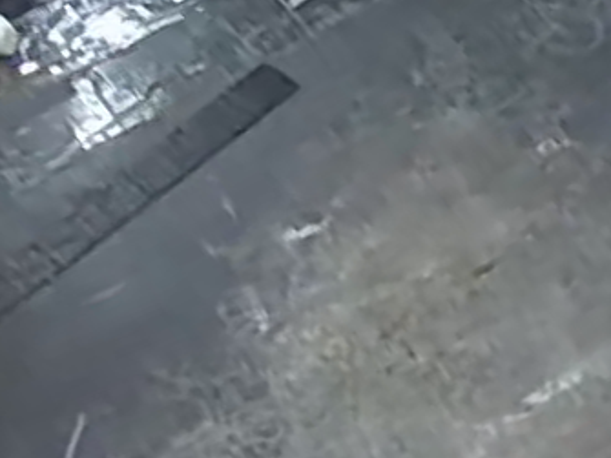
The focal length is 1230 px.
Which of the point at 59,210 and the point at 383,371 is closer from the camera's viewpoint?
the point at 383,371

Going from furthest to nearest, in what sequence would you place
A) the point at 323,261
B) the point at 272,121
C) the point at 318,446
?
the point at 272,121 > the point at 323,261 > the point at 318,446

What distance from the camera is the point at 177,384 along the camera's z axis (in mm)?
280

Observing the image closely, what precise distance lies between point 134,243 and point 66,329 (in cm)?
2.8

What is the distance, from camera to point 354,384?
27.6 centimetres

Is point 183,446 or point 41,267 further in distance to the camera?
point 41,267

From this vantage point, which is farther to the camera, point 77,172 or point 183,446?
point 77,172

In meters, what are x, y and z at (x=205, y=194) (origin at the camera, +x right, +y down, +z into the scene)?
(-0.026, -0.009, 0.314)

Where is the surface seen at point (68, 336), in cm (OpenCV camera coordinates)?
(-5.6, 2.5, 29.2)

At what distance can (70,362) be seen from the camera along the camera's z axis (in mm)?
287

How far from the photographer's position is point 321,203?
30.9 cm

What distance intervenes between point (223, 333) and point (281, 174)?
0.05 meters

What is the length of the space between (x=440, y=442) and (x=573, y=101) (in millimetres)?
105

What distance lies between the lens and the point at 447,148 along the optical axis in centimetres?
31.7

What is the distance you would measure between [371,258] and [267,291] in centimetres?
2.6

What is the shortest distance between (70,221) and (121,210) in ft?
0.04

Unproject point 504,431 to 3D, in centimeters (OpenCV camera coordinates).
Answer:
(4.3, 4.3, 26.5)

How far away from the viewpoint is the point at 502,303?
0.938 ft

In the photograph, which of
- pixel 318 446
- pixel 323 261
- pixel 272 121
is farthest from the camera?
pixel 272 121

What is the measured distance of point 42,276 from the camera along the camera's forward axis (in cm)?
30.2

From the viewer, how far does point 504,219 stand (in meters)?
0.30

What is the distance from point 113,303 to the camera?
0.30 metres

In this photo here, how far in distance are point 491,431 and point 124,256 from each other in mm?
100
